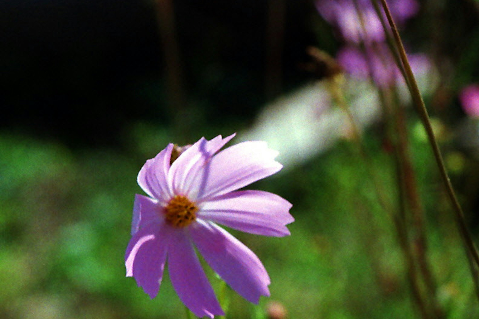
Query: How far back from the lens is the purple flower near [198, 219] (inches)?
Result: 20.6
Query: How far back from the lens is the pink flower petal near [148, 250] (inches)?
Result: 20.3
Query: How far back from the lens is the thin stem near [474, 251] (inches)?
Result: 17.4
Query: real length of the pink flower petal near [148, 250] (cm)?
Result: 3.0
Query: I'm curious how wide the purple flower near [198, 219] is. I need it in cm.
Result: 5.6
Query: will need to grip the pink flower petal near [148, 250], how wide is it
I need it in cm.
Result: 1.3
